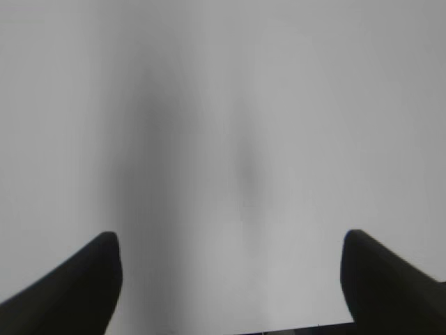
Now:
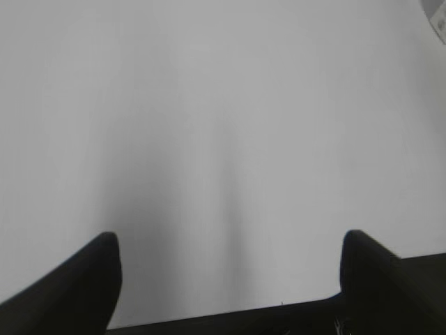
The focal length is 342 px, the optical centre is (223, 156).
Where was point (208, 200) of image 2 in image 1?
[235, 236]
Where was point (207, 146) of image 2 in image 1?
[231, 174]
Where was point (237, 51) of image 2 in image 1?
[264, 43]
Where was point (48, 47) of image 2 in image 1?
[29, 41]
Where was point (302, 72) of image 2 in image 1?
[344, 73]
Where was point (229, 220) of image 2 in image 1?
[259, 258]
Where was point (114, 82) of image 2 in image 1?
[116, 91]
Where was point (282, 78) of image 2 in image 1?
[320, 82]
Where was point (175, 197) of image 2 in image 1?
[200, 232]
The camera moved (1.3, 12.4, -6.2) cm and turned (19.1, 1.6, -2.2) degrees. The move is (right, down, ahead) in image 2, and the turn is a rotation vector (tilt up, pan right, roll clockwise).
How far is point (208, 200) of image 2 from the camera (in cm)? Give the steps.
Same point in image 1: (235, 236)
Lens distortion: small
Corrected for the turn = (235, 236) rotated by (-19.1, -1.6, 2.2) degrees = (220, 372)
Parallax in y = 372 - 200 = 172 px
Pixels from centre = 372 - 156 = 216 px
Depth = (focal length · move down - pixels from centre · move ahead) / parallax = (342 · 12.4 - 216 · (-6.2)) / 172 = (4240.8 - (-1339.2)) / 172 = 5580 / 172 = 32.4 cm
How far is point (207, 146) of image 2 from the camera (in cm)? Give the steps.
Same point in image 1: (231, 174)
Lens distortion: small
Corrected for the turn = (231, 174) rotated by (-19.1, -1.6, 2.2) degrees = (219, 295)
Parallax in y = 295 - 146 = 149 px
Pixels from centre = 295 - 156 = 139 px
Depth = (focal length · move down - pixels from centre · move ahead) / parallax = (342 · 12.4 - 139 · (-6.2)) / 149 = (4240.8 - (-861.8)) / 149 = 5102.6 / 149 = 34.2 cm
